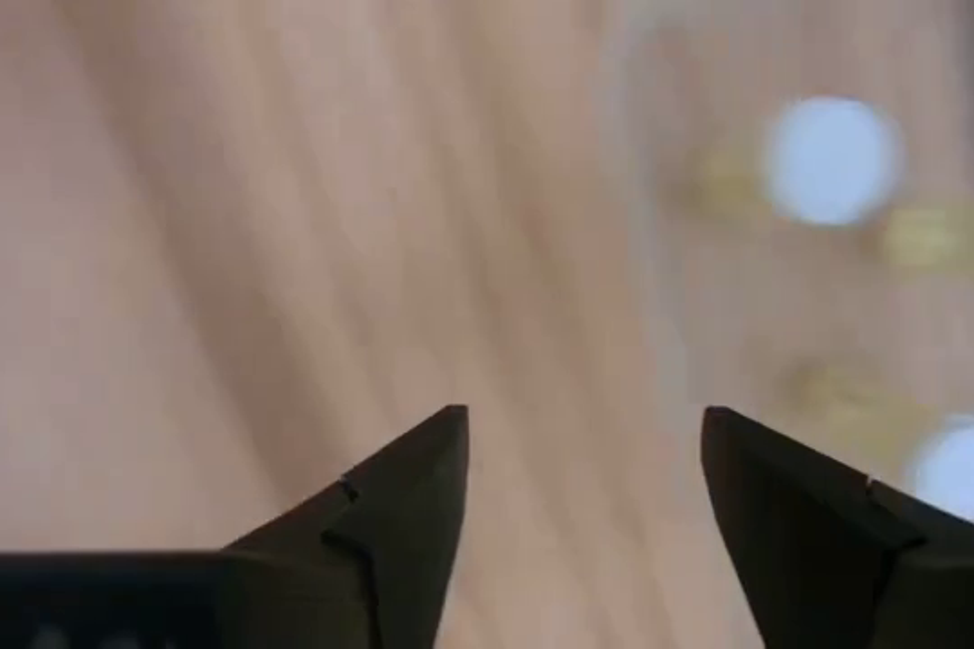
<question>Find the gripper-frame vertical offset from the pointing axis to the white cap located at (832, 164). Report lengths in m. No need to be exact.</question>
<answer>up 0.04 m</answer>
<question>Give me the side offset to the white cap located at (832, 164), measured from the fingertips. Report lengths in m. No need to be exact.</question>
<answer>right 0.05 m</answer>
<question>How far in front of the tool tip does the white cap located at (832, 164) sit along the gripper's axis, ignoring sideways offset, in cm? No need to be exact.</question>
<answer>approx. 3 cm</answer>
